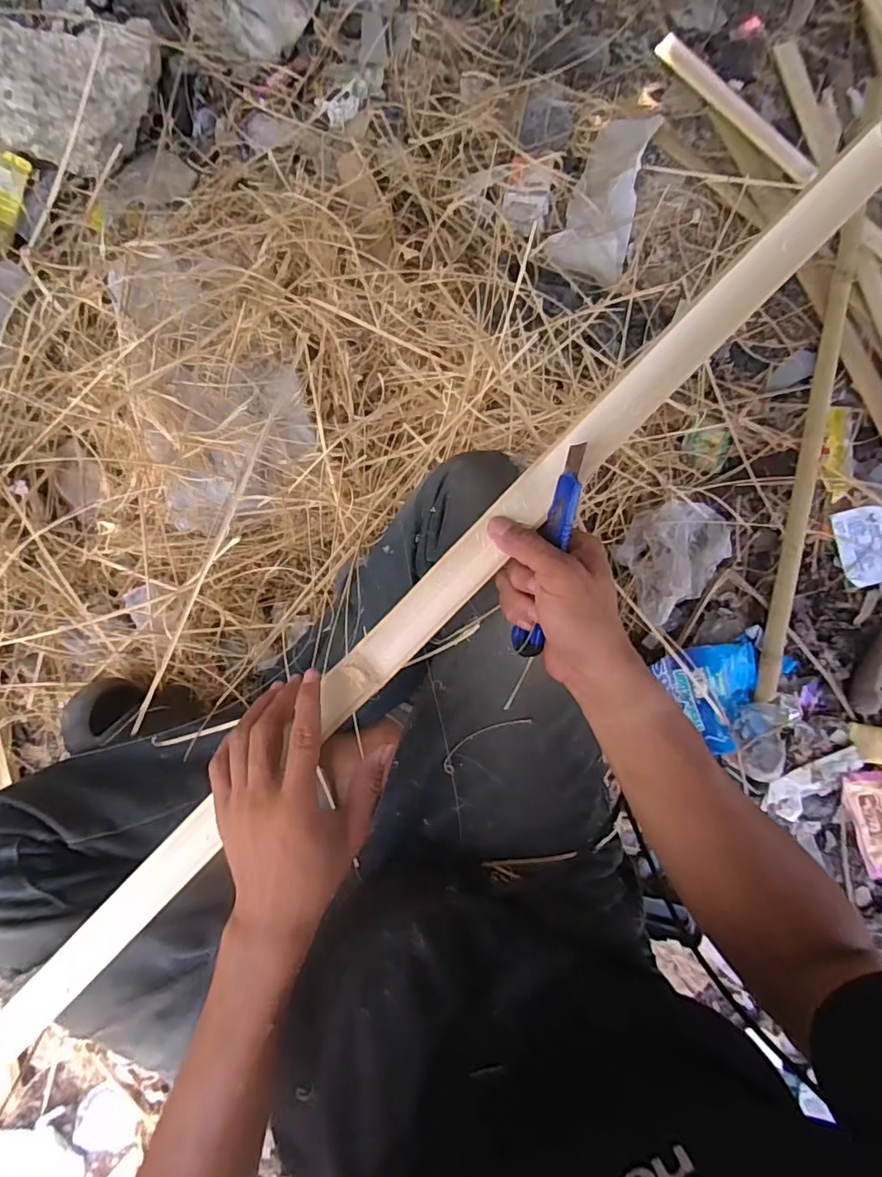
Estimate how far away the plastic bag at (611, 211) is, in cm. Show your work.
Edge pixels: (642, 115), (596, 284)
Actual size ≈ 26.0 cm
Size in pixels = √((642 − 596)² + (284 − 115)²) = 175 px
Focal length ≈ 530 px
Distance from the camera = focal length × actual size ÷ size in pixels = 530 × 26.0 ÷ 175 = 78.7 cm
